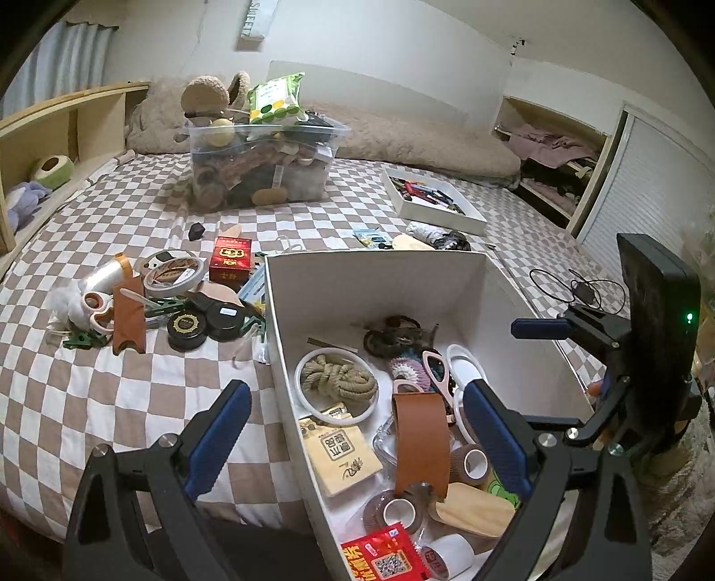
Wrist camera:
Find a white box and give the pixel. Don't guess: give "NOT_FOUND" if it isn't shown. (375,277)
Do you have the red box in sight? Return a boolean. true
At which pixel can you see a brown leather strap, and how far away, in mm? Don't guess: give "NOT_FOUND" if it isn't shown. (420,442), 211 mm
